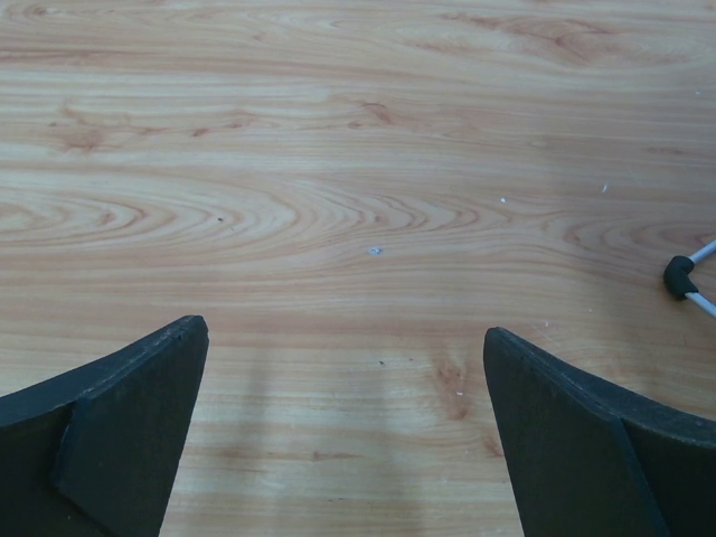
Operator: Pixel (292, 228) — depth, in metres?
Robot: About 0.261 metres
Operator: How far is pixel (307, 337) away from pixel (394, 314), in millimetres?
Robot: About 44 millimetres
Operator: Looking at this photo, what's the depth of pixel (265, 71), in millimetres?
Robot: About 326 millimetres
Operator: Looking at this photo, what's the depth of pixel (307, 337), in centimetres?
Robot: About 23.0 centimetres
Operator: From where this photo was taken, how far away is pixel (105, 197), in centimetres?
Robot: About 26.6 centimetres
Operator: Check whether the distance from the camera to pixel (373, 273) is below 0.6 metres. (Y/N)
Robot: Y
